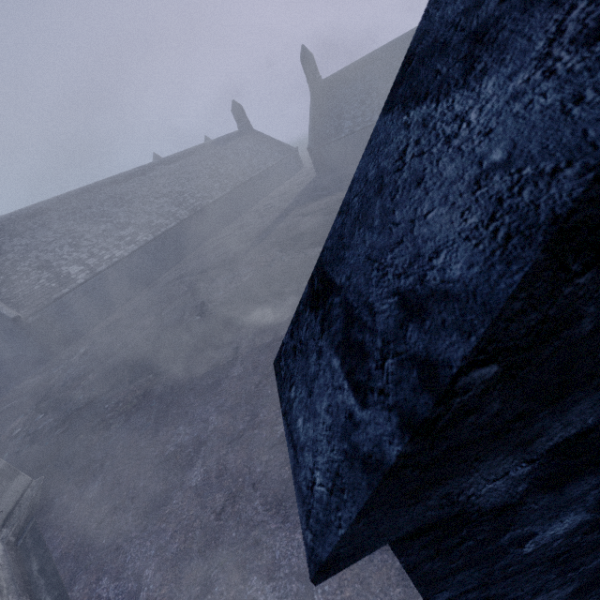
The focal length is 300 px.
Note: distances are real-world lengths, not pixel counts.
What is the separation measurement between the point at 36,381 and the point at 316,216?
64.8 ft

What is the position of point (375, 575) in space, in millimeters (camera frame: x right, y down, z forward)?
(1072, 3909, 4262)

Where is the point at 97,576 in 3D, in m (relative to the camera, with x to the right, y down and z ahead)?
(-4.02, 5.46, 5.94)

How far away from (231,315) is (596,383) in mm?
13454

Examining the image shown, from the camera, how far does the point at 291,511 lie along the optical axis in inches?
215

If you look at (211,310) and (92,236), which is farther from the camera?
(92,236)

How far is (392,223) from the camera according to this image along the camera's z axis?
642 mm

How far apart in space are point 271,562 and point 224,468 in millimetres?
2319

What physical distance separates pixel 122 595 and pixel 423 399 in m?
7.98

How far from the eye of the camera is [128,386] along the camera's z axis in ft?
38.9

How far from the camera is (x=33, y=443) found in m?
11.2

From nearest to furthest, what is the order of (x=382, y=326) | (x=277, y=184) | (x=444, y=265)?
(x=444, y=265) → (x=382, y=326) → (x=277, y=184)

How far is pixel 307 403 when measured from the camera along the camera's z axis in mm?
789

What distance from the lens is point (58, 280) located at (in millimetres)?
20750

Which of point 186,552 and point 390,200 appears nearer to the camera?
point 390,200

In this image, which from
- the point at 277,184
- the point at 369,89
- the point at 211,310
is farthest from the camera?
the point at 277,184

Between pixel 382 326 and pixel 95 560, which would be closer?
pixel 382 326

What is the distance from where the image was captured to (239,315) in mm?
13125

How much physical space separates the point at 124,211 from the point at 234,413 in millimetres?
26393

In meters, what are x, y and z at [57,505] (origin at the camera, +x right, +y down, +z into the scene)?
(-6.47, 5.49, 8.01)

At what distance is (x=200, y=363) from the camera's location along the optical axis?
1112 cm

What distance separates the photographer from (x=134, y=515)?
6766 millimetres

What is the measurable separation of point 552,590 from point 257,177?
43.1 meters
